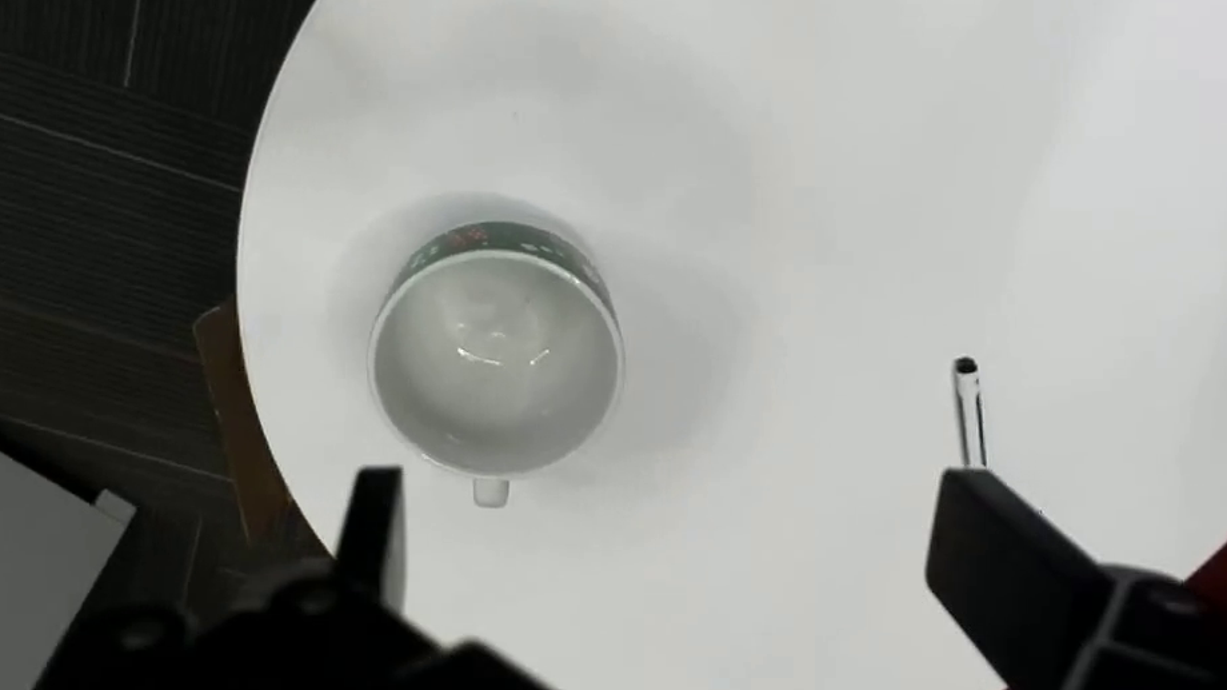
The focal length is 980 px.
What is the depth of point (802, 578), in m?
0.605
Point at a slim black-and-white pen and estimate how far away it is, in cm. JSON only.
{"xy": [968, 391], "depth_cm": 54.0}
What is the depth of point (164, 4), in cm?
110.1
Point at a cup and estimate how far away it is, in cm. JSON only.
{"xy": [494, 347], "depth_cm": 52.6}
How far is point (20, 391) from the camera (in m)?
1.338
